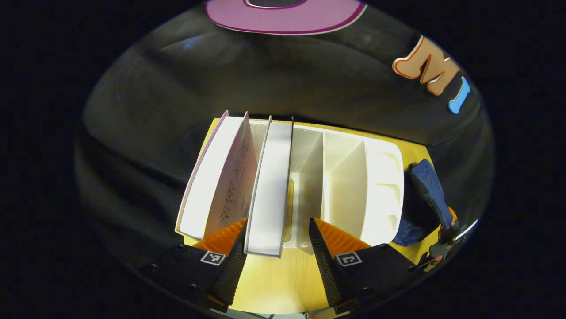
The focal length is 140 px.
| nearer the camera, pixel (376,169) or pixel (366,133) | pixel (376,169) |
| depth at pixel (301,173) | 36.4 centimeters |
| which nearer pixel (353,175) vs pixel (348,241) | pixel (348,241) |
| distance from camera to pixel (367,73) | 20.1 centimeters |
| pixel (359,188) depth estimate | 23.3 centimeters |
